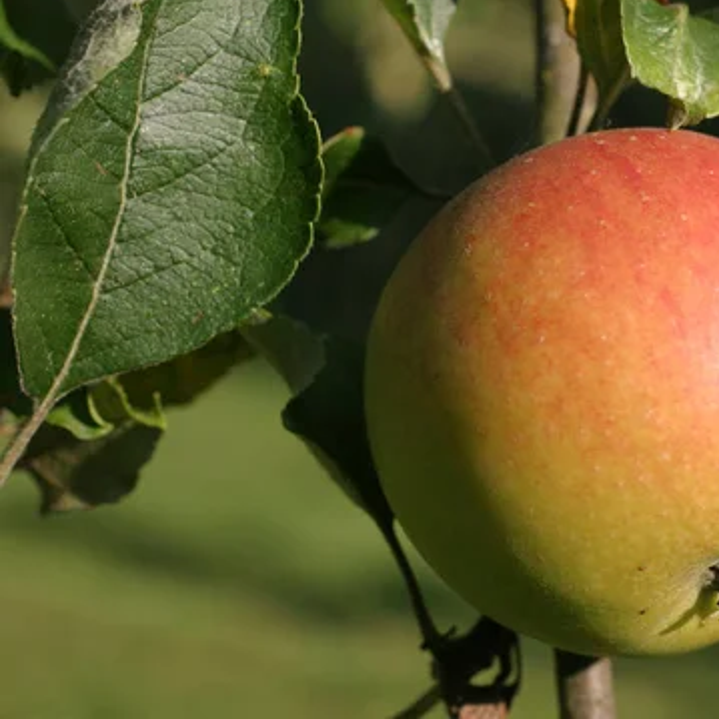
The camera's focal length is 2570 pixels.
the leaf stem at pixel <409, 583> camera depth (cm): 37.9
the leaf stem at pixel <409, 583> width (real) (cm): 0.2
